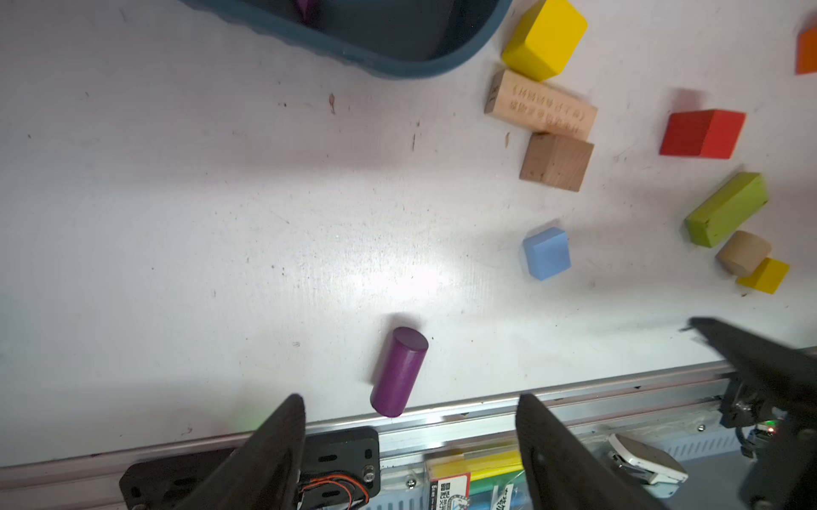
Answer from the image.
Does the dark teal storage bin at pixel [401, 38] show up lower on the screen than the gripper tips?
No.
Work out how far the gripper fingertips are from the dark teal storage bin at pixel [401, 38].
roughly 18.9 centimetres
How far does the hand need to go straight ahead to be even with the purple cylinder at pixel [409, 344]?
10.2 centimetres in the pointing direction.
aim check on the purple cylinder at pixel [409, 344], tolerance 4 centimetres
no
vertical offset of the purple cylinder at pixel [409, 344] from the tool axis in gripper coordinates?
It's 7.0 centimetres down.
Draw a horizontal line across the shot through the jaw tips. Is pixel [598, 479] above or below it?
In the shot, pixel [598, 479] is below the jaw tips.
